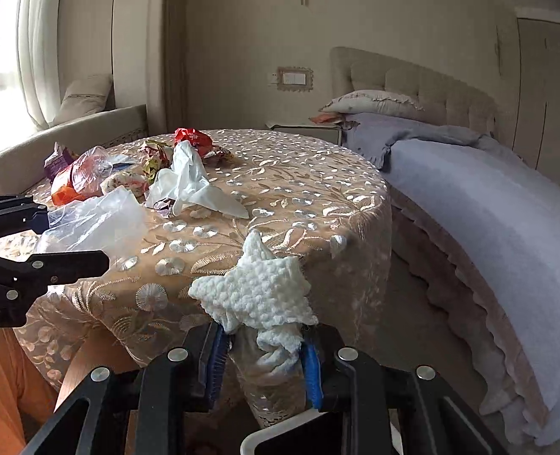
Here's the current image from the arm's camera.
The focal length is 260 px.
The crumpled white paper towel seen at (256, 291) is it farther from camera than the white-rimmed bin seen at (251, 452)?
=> No.
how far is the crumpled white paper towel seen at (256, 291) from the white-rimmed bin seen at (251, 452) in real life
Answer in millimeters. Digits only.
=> 309
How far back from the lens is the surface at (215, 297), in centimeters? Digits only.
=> 9
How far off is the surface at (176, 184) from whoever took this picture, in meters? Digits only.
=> 0.26
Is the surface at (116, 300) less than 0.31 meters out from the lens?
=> Yes.
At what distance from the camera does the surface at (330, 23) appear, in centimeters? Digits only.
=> 151
